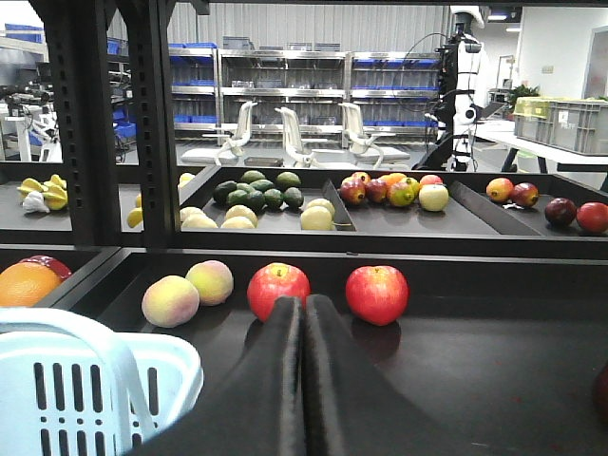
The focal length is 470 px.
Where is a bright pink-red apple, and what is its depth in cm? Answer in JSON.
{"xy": [376, 289], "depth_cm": 70.2}
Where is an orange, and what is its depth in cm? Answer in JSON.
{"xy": [26, 282], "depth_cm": 68.9}
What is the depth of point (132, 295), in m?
0.778
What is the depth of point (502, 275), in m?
0.824
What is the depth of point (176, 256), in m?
0.827
